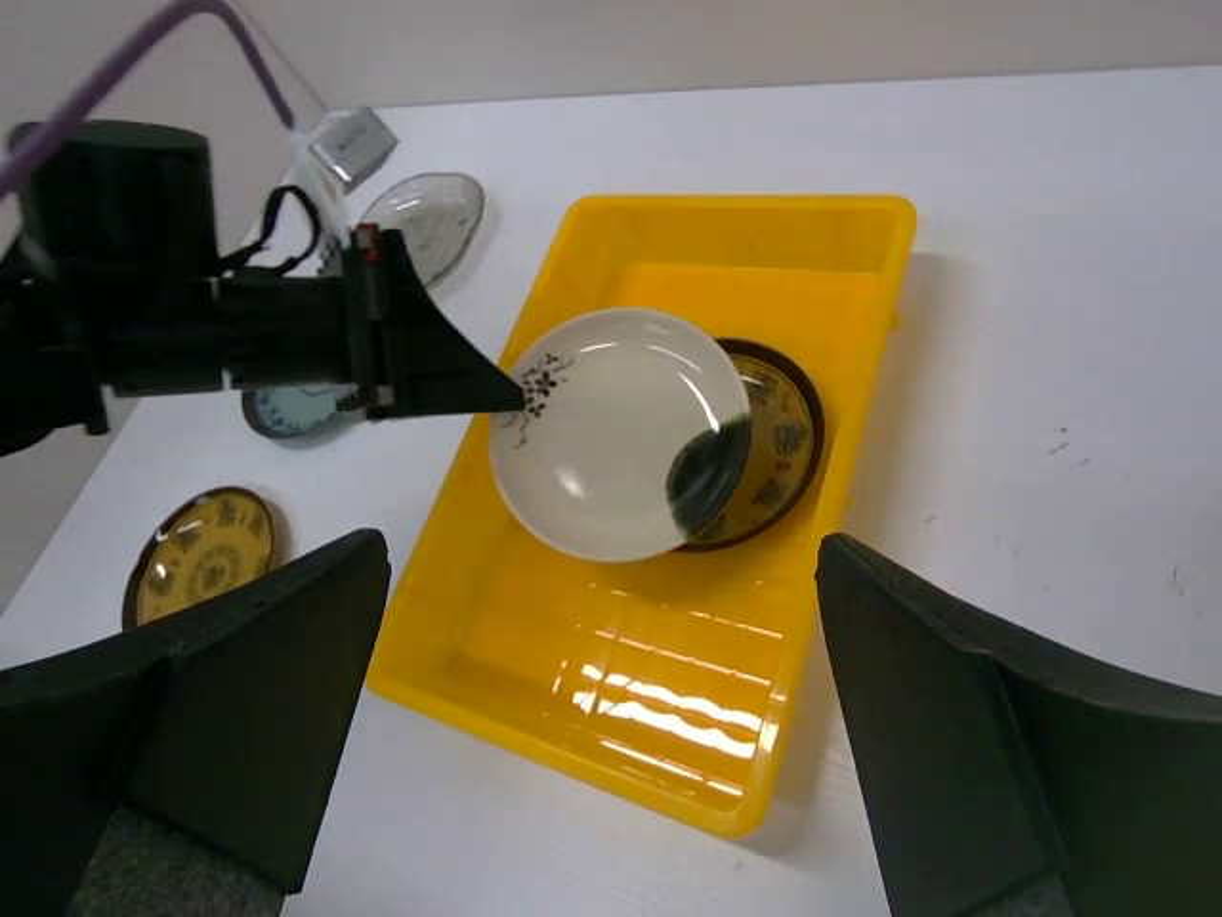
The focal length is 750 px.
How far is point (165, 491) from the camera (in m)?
0.67
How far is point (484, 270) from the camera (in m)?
0.65
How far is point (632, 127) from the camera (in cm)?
67.0
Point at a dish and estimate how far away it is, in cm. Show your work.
Pixel: (621, 457)
Edge pixels: (491, 434), (749, 434)
Size in pixels = 749 - 491 = 258 px
Real size ≈ 15.1 cm
Depth = focal length * real size / size in pixels = 750 * 15.1 / 258 = 43.9 cm
